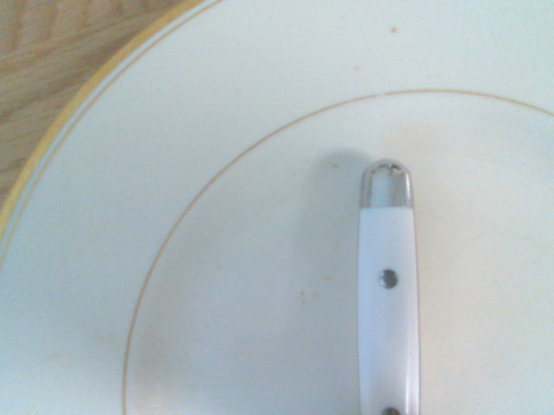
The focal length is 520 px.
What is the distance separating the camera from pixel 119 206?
13.9 cm

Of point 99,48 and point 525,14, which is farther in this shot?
point 99,48

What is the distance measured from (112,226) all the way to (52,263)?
0.69 inches

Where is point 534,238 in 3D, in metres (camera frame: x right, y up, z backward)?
(0.068, -0.009, -0.140)

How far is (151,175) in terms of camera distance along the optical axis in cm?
14.0

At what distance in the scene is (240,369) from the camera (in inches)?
5.67

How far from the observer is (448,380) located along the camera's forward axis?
139mm

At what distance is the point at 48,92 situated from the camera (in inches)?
6.37

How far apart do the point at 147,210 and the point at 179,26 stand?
49mm

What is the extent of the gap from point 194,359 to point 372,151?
0.246ft

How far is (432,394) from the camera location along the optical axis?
0.457 ft

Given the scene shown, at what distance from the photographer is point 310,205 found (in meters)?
0.147

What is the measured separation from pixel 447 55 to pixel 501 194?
0.040 meters

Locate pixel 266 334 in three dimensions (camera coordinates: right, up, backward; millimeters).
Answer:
(-3, -36, -145)

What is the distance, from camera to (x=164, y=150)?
5.47 inches

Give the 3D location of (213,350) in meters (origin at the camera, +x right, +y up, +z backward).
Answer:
(-0.018, -0.041, -0.145)

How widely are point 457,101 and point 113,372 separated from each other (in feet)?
0.377

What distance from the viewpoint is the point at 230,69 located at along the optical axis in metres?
0.137

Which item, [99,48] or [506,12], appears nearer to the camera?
[506,12]

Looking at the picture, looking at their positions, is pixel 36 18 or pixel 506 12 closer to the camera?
pixel 506 12

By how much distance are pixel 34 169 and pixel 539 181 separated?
0.133m
